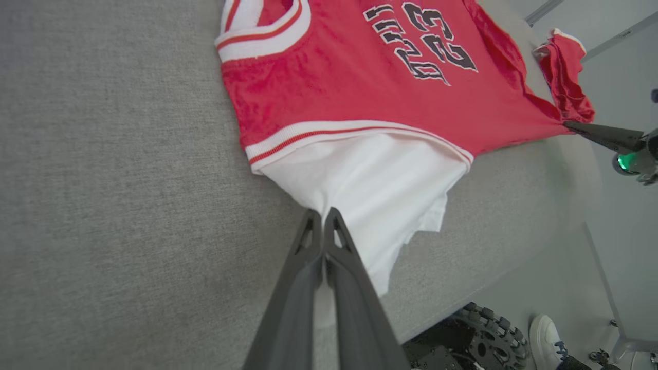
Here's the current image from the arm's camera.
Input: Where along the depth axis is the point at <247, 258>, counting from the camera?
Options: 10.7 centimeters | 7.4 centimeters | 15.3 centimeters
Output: 15.3 centimeters
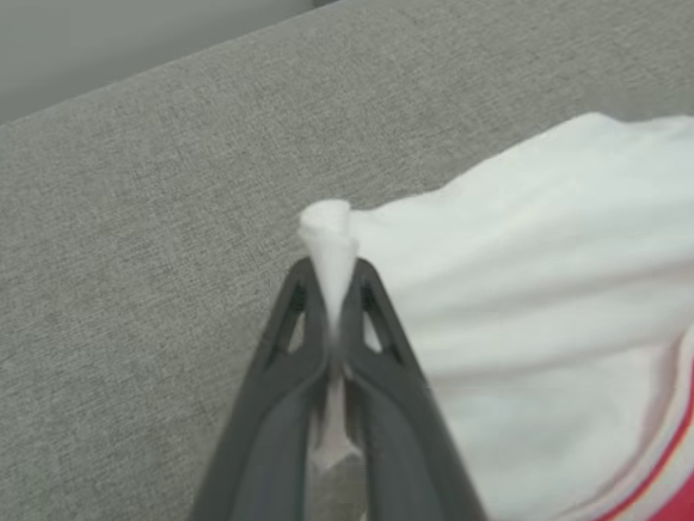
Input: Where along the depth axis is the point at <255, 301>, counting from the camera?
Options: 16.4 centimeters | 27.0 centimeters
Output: 16.4 centimeters
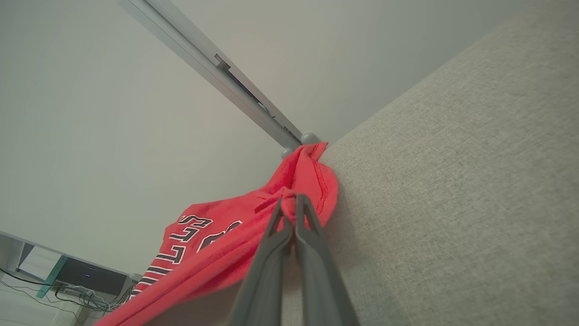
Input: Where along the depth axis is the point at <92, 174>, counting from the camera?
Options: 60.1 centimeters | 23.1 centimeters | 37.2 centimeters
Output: 60.1 centimeters
